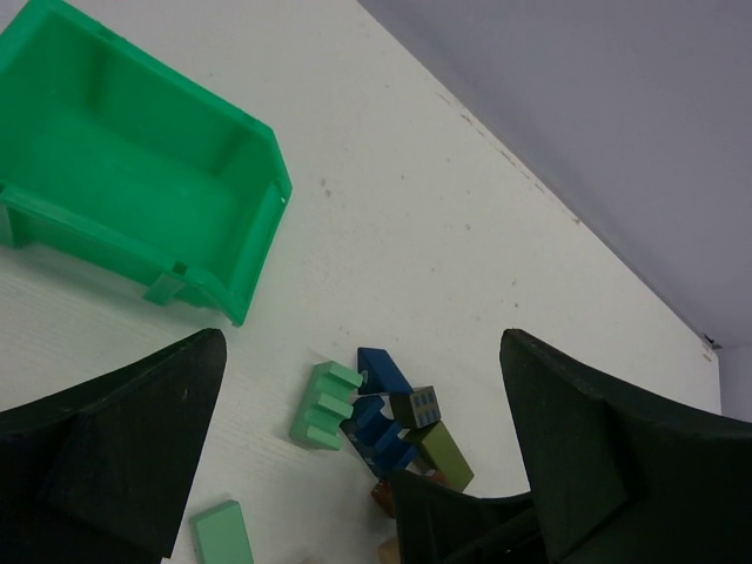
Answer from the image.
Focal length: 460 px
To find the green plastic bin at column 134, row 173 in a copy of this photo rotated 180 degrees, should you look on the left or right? right
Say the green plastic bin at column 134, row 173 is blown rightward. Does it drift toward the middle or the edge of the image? the middle
